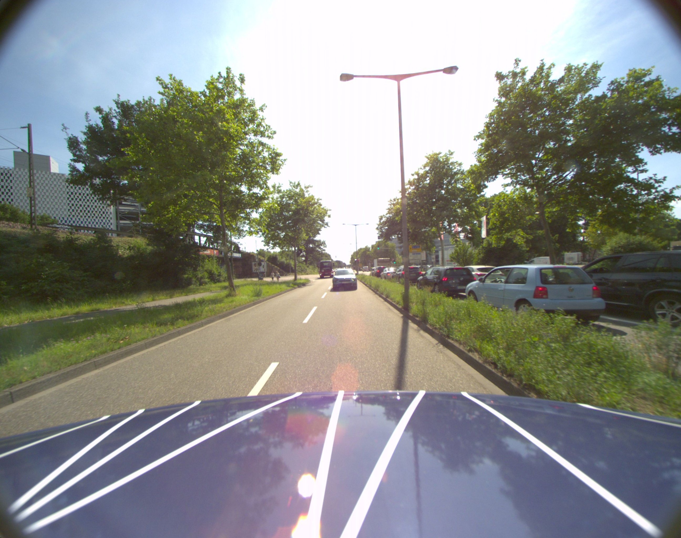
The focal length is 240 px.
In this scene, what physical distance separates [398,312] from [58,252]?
72.8ft

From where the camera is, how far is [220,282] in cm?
3114

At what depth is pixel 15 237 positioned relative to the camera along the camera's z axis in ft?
56.4

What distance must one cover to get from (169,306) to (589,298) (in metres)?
16.1

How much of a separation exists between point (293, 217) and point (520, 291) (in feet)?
78.3

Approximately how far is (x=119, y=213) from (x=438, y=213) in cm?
9128

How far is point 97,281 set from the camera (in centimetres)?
1628

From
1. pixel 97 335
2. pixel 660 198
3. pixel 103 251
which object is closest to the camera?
pixel 97 335

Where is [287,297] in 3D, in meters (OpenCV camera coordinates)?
(-3.50, 1.64, 15.24)

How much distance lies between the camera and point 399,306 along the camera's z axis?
859 centimetres

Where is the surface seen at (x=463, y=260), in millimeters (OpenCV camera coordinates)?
(19684, -1807, 38811)

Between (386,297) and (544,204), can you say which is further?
(544,204)

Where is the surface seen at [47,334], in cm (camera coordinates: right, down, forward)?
(-716, 152, 581)

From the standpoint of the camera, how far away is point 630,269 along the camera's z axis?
6160 millimetres

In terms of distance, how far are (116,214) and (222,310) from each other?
90575 mm

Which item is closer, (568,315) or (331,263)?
(568,315)

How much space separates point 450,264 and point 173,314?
55979mm

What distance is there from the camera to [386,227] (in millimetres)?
41255

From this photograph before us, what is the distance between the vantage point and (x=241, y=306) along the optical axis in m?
10.3

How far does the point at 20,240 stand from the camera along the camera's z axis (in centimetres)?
1519

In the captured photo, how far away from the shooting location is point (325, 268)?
1659 inches

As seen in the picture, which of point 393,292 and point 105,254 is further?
point 105,254

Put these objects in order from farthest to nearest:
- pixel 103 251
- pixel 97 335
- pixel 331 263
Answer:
pixel 331 263
pixel 103 251
pixel 97 335
